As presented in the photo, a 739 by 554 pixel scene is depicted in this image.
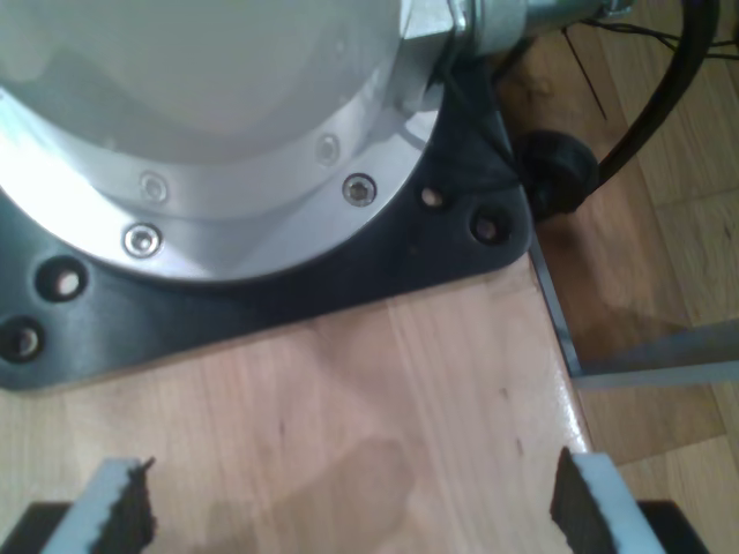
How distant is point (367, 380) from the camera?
18.9 cm

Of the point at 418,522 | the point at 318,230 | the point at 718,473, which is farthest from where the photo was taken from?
the point at 718,473

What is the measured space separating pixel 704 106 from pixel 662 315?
317 mm

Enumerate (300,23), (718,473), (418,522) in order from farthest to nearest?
(718,473)
(418,522)
(300,23)

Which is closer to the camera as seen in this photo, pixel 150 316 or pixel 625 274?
pixel 150 316

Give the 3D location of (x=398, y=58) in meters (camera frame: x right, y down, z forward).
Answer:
(0.004, -0.034, 0.107)

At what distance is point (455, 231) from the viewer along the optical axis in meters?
0.193

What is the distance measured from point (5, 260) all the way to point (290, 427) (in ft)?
0.273

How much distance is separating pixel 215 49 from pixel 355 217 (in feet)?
0.303

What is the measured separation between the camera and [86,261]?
0.167 meters

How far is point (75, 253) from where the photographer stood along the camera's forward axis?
6.56 inches

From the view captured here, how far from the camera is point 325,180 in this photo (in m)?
0.131

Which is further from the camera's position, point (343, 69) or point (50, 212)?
point (50, 212)

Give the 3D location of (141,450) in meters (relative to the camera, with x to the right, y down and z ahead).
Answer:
(-0.058, 0.042, 0.179)

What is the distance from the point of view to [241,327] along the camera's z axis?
6.49 inches

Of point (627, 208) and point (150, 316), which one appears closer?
point (150, 316)

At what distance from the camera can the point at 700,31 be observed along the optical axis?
226 mm

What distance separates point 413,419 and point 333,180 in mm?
80

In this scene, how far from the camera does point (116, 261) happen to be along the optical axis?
164 millimetres

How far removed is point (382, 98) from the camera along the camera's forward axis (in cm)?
11.9

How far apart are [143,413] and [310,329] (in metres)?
0.047

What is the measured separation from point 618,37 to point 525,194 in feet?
3.239

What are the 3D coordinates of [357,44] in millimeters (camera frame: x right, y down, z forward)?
(-2, -30, 91)
